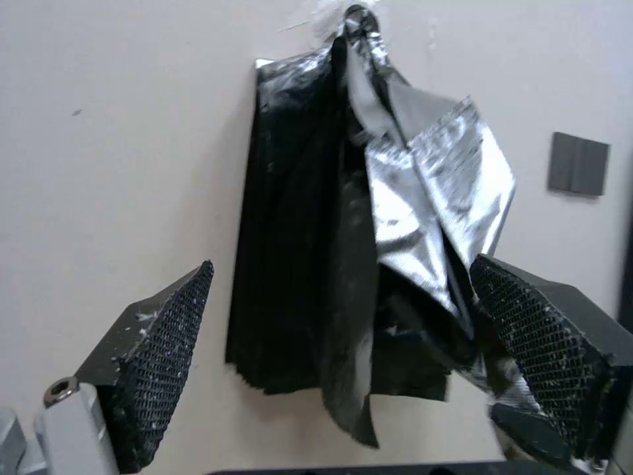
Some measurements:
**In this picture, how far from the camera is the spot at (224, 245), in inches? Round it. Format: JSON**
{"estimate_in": 19}

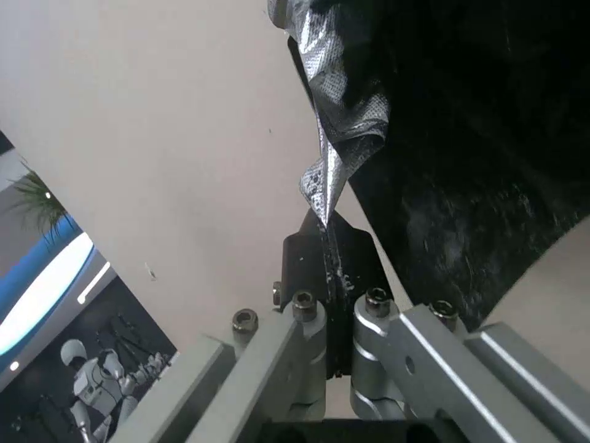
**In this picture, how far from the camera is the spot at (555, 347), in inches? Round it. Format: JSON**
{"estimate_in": 17}

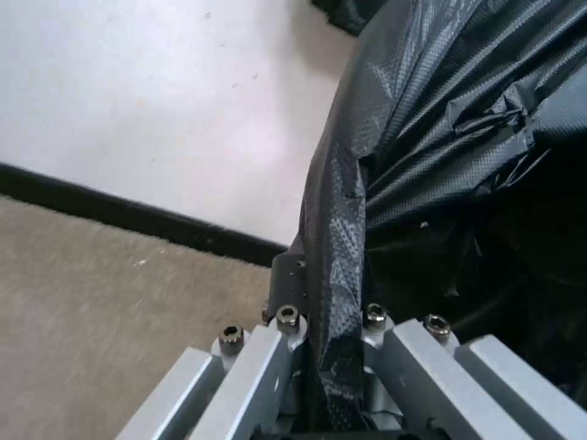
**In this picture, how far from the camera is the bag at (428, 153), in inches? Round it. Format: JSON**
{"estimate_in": 6}

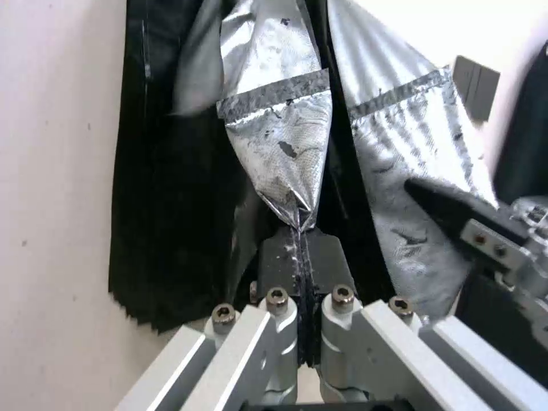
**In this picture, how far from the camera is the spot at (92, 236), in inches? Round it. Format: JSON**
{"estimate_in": 14}

